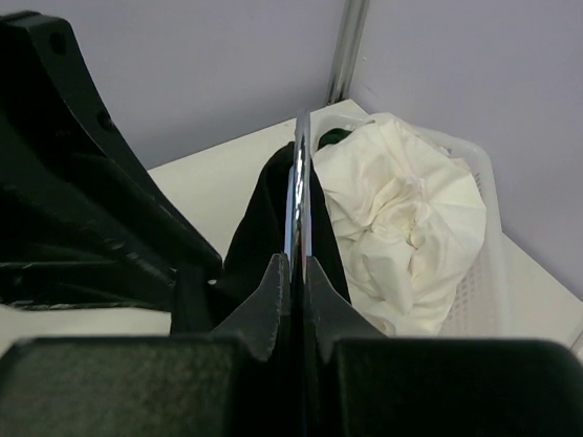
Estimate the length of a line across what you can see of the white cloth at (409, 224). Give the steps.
Actual size ≈ 28.6 cm
Opposite edges: (379, 114), (439, 329)
Size in the image = √((439 − 379)² + (329 − 114)²) = 223 px
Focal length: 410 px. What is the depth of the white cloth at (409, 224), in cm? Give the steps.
Depth = focal length × actual size ÷ size in the image = 410 × 28.6 ÷ 223 = 52.6 cm
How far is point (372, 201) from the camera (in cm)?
51.3
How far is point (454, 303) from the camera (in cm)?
51.1
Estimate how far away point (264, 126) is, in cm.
78.9
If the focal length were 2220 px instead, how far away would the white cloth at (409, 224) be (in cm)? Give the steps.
Depth = focal length × actual size ÷ size in the image = 2220 × 28.6 ÷ 223 = 284.7 cm
